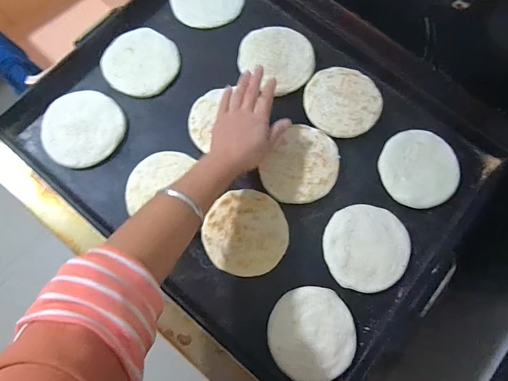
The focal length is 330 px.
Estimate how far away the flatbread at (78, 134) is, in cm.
53.6
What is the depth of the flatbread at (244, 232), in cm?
49.8
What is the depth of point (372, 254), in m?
0.495
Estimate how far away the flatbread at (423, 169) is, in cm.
53.1
